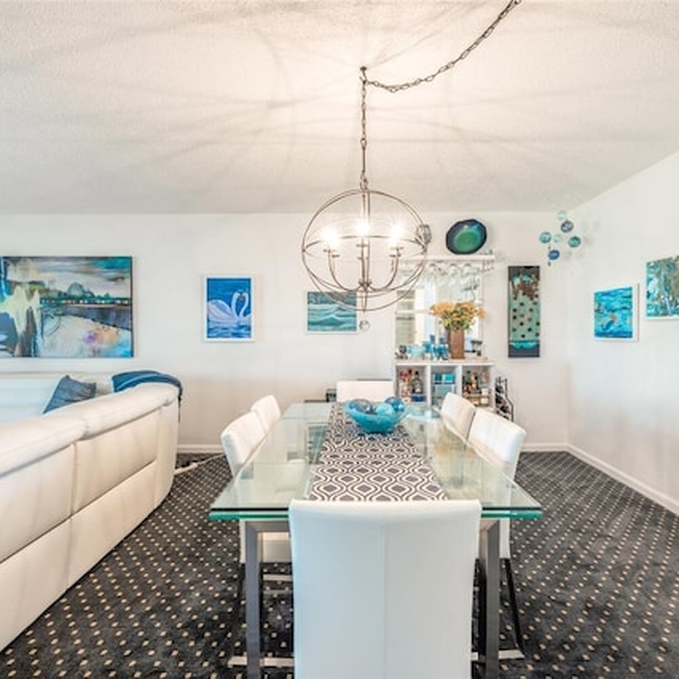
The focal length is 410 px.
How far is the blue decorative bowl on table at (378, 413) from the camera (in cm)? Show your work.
Opposite edges: (345, 412), (405, 409)
Real span ≈ 31.3 cm
Span in the image = √((405 − 345)² + (412 − 409)²) = 60 px
Depth = focal length × real span / span in the image = 410 × 31.3 / 60 = 213.9 cm
